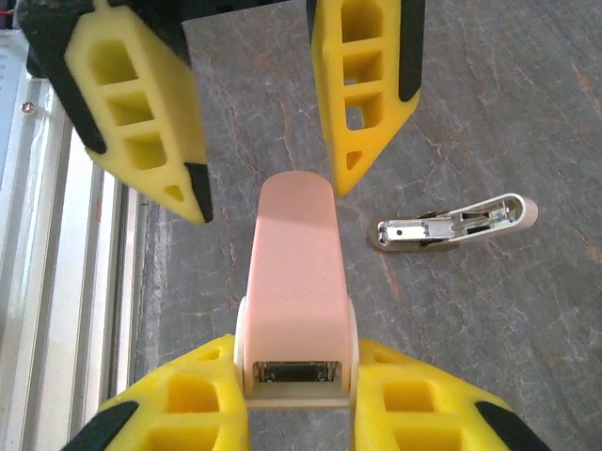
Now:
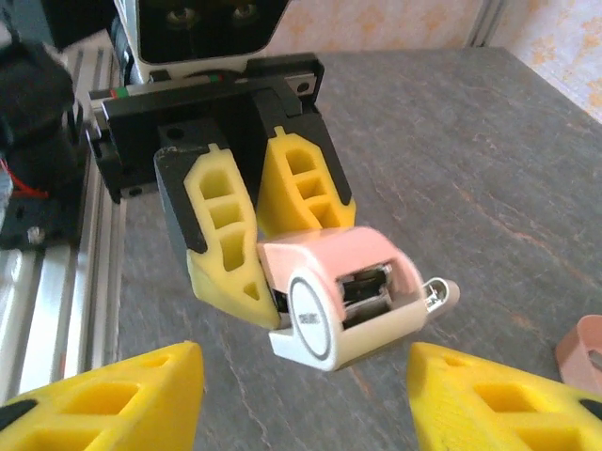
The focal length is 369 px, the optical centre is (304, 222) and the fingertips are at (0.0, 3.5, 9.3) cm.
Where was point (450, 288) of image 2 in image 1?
[527, 210]
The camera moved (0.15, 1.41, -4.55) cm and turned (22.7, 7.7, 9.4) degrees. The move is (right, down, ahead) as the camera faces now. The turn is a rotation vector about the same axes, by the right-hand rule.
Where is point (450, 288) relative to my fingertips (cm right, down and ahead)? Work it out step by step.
Match in image 1: (527, 210)
Lens distortion: small
With the camera's turn undone = (527, 210) rotated by (-22.7, -7.7, -9.4) degrees = (480, 324)
Disparity in y = 324 - 288 = 36 px
Pixels from centre = 324 - 222 = 102 px
Depth = (focal length · move down - pixels from centre · move ahead) / disparity = (369 · 1.41 - 102 · (-4.55)) / 36 = (520.29 - (-464.1)) / 36 = 984.39 / 36 = 27.3 cm
Right of the camera = (x - centre x) · depth / focal length = (450 - 304) · 27.3 / 369 = 10.8 cm
Down from the camera = (y - centre y) · depth / focal length = (288 - 222) · 27.3 / 369 = 4.9 cm
Offset = (right, down, depth) - fingertips = (10.8, 4.9, 27.3) - (0.0, 3.5, 9.3) = (10.8, 1.4, 18.0) cm
Would closing now pinch that exact spot? no
